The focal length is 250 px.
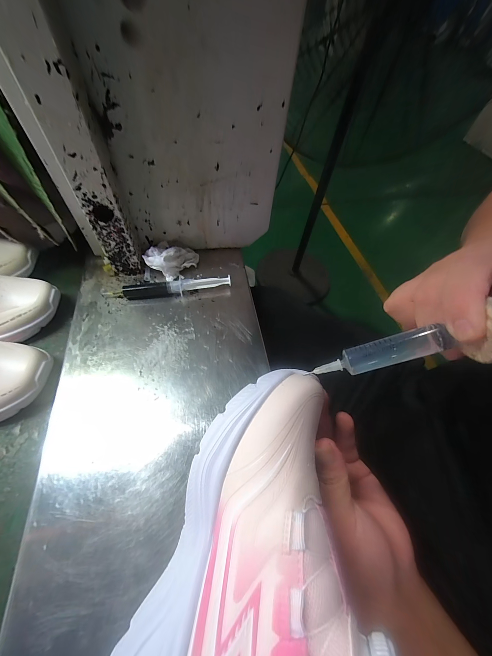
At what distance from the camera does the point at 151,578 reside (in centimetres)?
19.5

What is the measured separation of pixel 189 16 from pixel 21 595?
1.533 ft

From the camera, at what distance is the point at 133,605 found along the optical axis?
18.6cm

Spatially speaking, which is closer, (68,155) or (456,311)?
(456,311)

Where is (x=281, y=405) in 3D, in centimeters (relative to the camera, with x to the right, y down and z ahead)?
(2.2, 4.7, 15.0)

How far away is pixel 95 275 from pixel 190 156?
20.7 cm

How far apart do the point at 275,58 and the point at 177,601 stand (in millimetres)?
482

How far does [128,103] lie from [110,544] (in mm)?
395

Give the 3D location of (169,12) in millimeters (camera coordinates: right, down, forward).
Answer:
(-60, -248, 193)

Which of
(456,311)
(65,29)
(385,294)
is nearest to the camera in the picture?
(456,311)

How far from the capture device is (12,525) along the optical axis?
22.7 cm

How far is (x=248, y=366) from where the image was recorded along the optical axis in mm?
298

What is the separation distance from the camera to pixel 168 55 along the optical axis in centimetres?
21.3

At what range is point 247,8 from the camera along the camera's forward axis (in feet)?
0.81

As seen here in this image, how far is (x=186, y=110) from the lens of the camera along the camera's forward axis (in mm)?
248

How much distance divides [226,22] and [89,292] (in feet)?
1.13

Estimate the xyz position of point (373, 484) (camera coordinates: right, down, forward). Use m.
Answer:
(0.106, 0.130, 0.204)

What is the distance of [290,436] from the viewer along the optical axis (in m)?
0.14

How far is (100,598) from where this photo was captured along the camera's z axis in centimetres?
18.6

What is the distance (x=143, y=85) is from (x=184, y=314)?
23.0 centimetres

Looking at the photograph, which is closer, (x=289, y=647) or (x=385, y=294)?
(x=289, y=647)

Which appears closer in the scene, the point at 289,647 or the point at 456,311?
the point at 289,647

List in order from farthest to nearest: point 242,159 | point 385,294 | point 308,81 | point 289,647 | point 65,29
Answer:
point 385,294, point 308,81, point 242,159, point 65,29, point 289,647
